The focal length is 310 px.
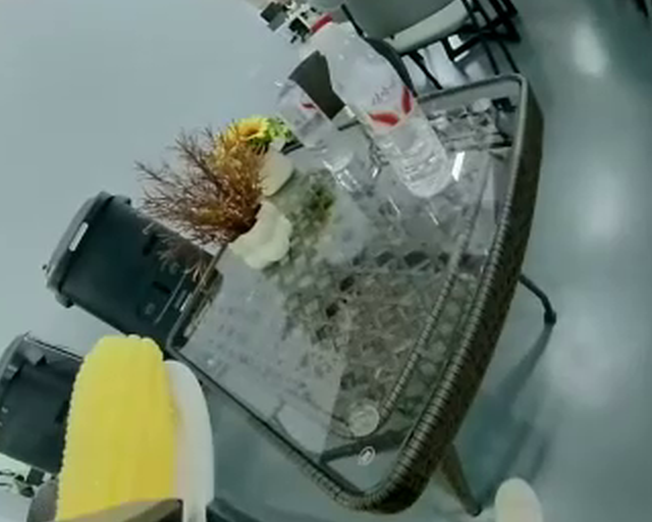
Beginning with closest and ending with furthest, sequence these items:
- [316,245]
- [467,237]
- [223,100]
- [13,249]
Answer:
1. [467,237]
2. [316,245]
3. [13,249]
4. [223,100]

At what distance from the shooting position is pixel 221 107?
1.992m

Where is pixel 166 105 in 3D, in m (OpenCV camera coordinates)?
(-0.900, -1.045, 1.774)

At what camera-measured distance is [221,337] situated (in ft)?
1.784

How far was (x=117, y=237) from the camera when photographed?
3.831ft

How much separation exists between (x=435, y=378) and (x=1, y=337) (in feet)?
7.125

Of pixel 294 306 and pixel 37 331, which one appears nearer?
pixel 294 306

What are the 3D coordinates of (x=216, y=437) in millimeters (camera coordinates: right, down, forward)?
(-466, 815, 1212)

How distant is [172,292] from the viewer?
1.313 metres

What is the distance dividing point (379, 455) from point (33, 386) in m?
1.449

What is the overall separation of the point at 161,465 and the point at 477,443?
2.903ft

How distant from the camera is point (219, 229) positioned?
48.6 centimetres

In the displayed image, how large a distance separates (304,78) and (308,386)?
138.7cm

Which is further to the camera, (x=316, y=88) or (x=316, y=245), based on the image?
(x=316, y=88)

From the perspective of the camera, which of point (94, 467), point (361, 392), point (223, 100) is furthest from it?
point (223, 100)

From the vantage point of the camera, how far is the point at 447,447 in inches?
10.70

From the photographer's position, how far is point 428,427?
25.2 centimetres

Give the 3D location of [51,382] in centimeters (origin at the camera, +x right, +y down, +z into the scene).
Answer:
(-118.2, 48.2, 91.1)

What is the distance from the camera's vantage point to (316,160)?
2.431 ft

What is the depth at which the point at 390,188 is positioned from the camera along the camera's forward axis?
1.680ft

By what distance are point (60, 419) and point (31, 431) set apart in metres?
0.155

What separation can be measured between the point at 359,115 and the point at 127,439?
38.6cm

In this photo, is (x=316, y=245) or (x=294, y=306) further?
(x=316, y=245)
